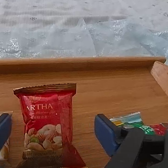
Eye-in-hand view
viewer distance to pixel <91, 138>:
8.4 inches
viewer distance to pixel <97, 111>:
9.7 inches
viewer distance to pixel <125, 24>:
16.9 inches
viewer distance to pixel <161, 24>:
22.0 inches
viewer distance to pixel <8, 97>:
9.1 inches
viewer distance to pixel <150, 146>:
3.8 inches
